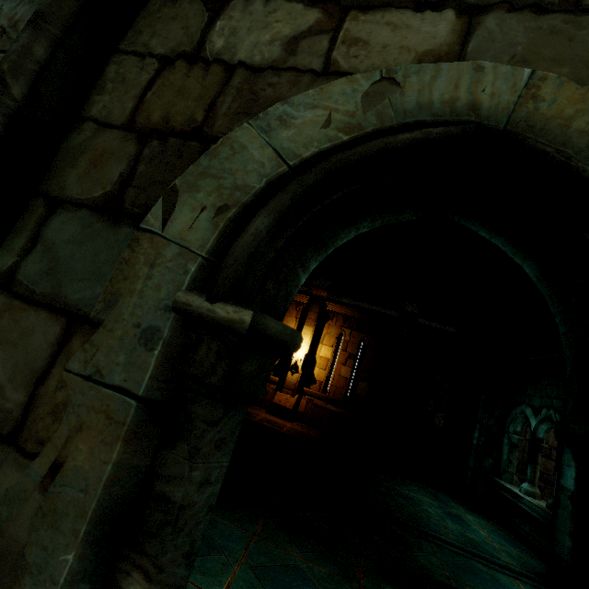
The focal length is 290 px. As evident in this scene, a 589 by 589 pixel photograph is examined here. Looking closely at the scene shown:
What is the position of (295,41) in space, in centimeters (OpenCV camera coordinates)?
(0, -79, 92)

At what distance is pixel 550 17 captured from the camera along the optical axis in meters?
0.79

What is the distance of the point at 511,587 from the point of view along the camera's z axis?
4426 millimetres

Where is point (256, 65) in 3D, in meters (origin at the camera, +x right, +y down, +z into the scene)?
(-0.12, -0.72, 0.92)

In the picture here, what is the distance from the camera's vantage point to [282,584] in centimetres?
296

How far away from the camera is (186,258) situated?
29.6 inches

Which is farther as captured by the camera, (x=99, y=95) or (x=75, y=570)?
(x=99, y=95)

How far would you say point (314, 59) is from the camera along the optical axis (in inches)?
35.0

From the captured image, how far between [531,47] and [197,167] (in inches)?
37.4

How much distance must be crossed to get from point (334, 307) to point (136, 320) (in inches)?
477

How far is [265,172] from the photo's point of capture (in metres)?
0.79

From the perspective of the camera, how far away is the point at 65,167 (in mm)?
907

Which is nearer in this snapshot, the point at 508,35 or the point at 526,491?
the point at 508,35

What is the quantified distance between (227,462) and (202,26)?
1.37 m

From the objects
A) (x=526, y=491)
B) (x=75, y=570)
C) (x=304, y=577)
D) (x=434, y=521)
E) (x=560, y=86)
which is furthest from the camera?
(x=526, y=491)

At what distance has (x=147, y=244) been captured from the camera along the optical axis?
0.78 meters

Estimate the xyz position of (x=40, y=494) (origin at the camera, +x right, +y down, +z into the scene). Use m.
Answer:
(-0.55, 0.44, 0.64)

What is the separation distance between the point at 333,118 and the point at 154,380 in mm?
815

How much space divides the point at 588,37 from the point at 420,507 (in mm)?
8213

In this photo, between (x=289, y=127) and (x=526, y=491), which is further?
(x=526, y=491)

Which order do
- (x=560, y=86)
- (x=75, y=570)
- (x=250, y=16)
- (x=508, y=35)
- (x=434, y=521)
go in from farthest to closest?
(x=434, y=521)
(x=250, y=16)
(x=508, y=35)
(x=560, y=86)
(x=75, y=570)

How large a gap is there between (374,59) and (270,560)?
4366 mm

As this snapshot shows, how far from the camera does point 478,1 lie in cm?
86
